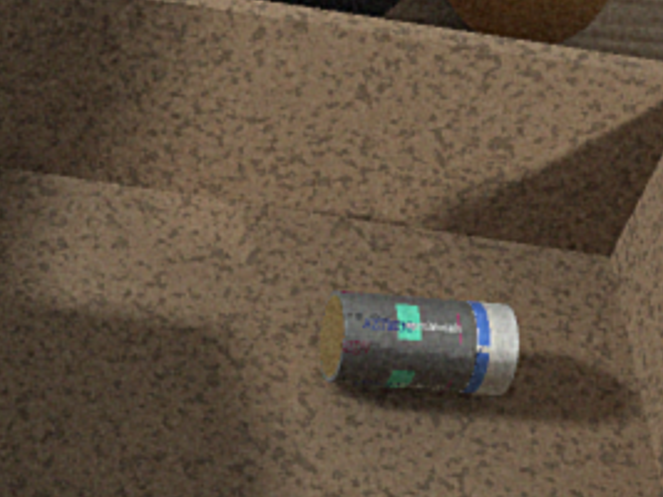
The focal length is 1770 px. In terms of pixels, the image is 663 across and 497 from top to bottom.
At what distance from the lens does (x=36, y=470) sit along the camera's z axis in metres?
0.460

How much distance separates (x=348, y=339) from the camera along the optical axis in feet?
1.614

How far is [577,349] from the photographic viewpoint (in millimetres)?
544

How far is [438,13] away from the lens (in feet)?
2.149
